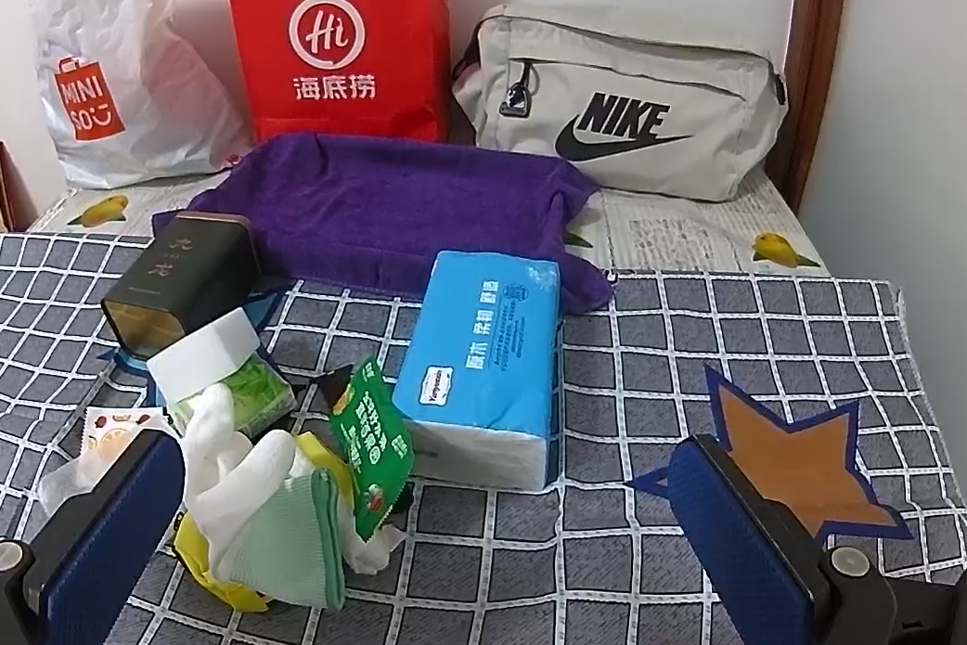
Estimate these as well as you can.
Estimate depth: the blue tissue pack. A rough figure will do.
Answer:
Approx. 313 millimeters
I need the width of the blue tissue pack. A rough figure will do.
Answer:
Approx. 88 millimeters
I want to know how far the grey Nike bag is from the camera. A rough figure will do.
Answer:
Approx. 539 millimeters
